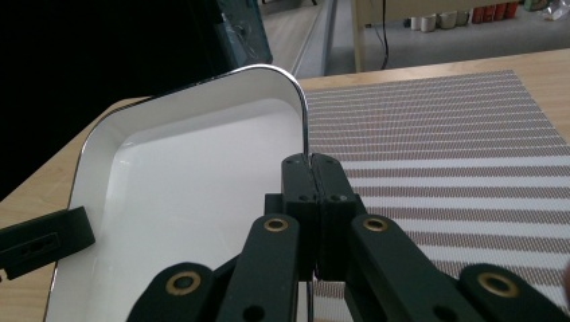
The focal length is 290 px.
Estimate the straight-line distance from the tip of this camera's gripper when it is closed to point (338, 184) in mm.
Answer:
28

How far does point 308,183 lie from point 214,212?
0.09m

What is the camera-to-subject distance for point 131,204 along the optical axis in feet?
0.59

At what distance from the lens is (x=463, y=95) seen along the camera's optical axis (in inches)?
12.78

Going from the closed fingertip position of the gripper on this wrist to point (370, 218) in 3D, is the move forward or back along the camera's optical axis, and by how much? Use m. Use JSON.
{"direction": "back", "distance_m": 0.040}

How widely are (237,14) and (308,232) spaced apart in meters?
1.79

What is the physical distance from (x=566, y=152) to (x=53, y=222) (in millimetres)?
365

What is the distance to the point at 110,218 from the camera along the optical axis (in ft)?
0.59

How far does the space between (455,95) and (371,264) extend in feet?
1.10

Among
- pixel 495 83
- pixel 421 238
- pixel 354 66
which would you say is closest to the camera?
pixel 421 238

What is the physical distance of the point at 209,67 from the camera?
125.6cm

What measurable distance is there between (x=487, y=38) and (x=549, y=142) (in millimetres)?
1779

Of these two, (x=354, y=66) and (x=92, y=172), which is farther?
(x=354, y=66)

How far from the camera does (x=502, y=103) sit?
0.30 meters

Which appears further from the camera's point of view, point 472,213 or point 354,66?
point 354,66

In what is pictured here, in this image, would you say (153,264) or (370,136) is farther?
(370,136)

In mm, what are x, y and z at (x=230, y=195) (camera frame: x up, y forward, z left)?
(-19, 162, 30)

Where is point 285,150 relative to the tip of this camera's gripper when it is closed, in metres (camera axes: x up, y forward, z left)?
(0.012, 0.048, 0.008)

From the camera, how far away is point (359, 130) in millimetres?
326

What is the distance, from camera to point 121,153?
194 millimetres

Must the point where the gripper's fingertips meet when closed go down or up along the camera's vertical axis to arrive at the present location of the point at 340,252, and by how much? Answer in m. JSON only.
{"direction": "down", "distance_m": 0.018}

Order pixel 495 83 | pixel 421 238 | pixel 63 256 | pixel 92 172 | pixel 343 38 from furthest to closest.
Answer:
pixel 343 38
pixel 495 83
pixel 421 238
pixel 92 172
pixel 63 256

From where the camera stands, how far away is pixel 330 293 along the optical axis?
20.3 cm

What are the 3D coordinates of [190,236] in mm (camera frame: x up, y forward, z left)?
(-42, 160, 52)

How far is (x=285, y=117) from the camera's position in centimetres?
16.9

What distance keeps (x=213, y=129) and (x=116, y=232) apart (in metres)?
0.09

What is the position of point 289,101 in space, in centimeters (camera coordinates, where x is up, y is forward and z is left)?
(3.4, 16.8, -0.3)
